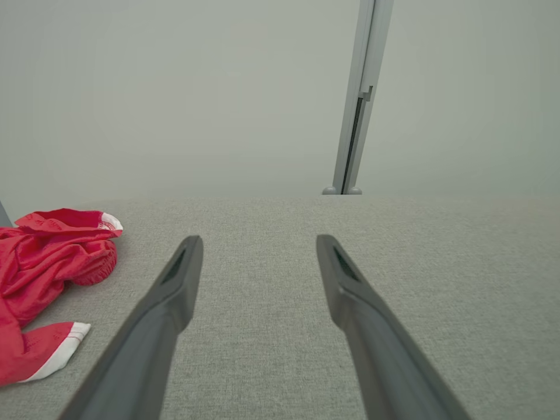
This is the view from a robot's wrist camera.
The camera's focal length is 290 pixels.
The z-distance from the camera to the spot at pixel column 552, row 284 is 29.2 centimeters.
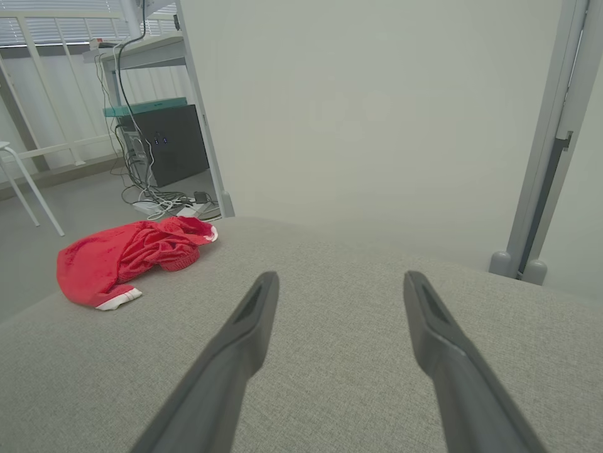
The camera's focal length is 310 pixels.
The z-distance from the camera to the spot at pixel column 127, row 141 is 219.1 centimeters.
